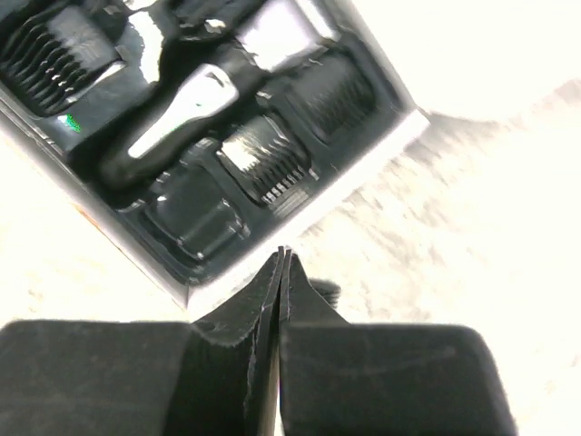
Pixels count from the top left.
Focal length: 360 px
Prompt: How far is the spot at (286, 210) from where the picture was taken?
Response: 23.8 centimetres

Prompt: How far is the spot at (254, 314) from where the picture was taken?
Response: 8.3 centimetres

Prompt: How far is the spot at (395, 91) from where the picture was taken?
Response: 23.8 centimetres

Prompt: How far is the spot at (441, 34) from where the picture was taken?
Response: 21.9 centimetres

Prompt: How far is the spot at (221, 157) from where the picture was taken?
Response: 22.9 centimetres

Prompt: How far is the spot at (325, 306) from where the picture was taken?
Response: 8.8 centimetres

